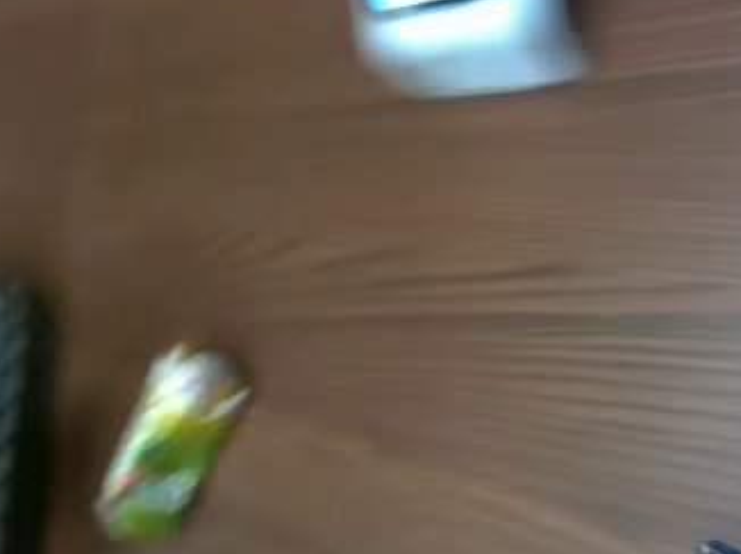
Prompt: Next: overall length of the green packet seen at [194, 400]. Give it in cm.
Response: 14.8

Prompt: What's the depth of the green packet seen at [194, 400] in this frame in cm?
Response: 49.3

